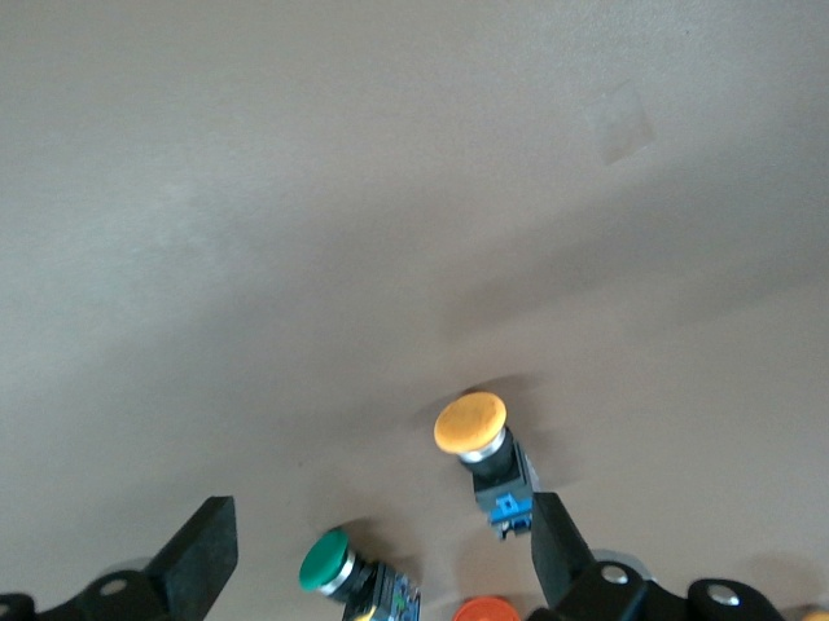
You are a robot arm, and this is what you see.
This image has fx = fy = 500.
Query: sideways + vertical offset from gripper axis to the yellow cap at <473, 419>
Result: right 3.8 cm and up 0.3 cm
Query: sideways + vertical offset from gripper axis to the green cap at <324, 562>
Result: left 4.6 cm and down 9.7 cm
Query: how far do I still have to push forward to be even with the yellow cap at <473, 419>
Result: 8.8 cm
